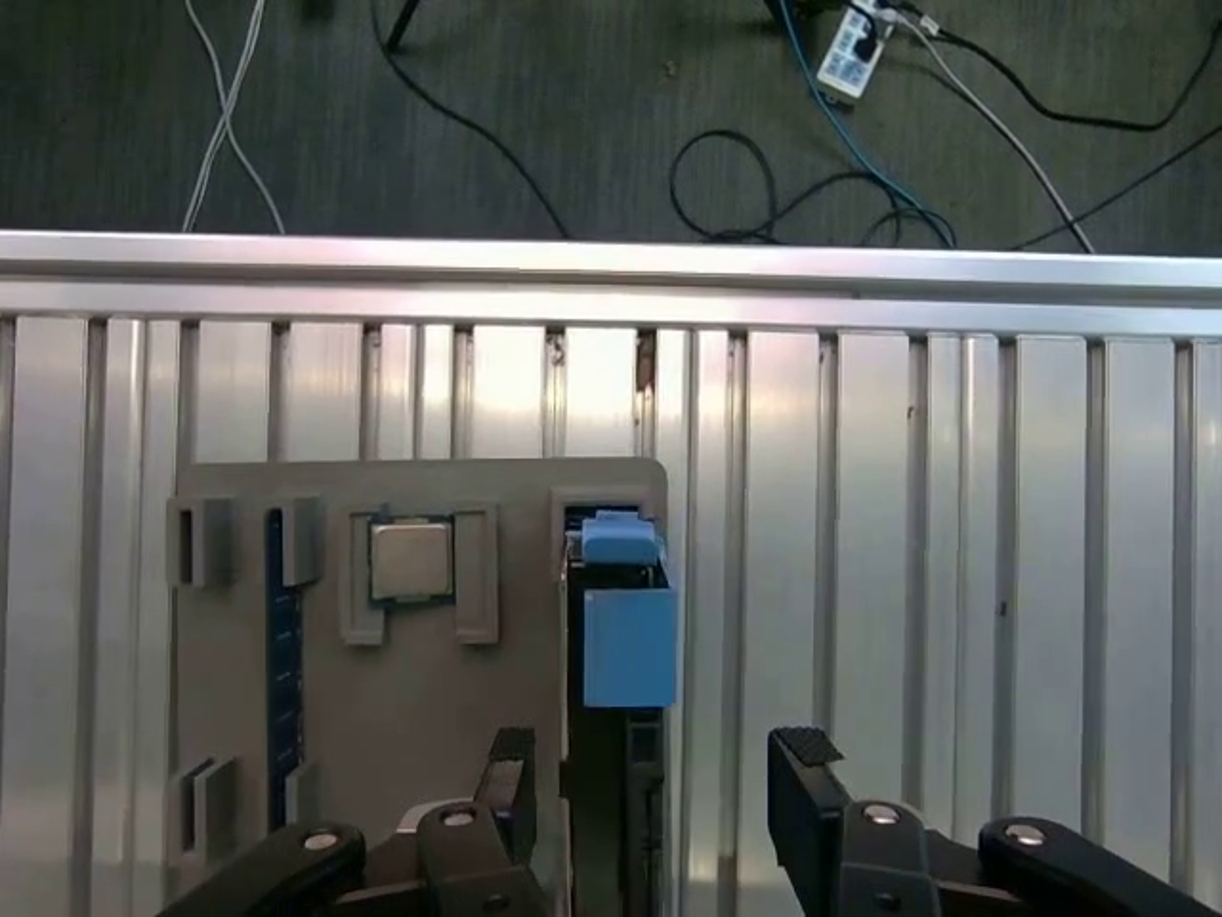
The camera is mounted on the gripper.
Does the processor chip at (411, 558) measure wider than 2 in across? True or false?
false
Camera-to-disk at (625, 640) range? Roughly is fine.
7 in
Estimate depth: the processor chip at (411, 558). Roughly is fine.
12 in
